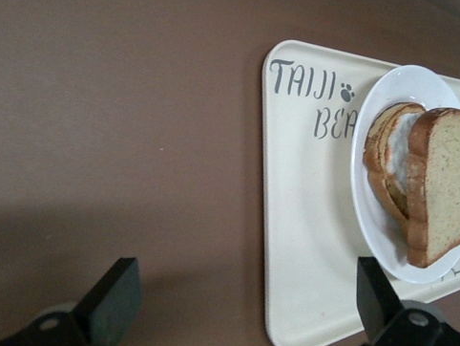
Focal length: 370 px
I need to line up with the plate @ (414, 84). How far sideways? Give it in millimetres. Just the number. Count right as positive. 165
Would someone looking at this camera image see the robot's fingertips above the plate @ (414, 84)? no
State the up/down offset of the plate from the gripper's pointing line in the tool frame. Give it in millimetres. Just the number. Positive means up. 85
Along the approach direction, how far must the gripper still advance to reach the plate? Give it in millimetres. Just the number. 247
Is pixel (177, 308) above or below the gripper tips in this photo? below
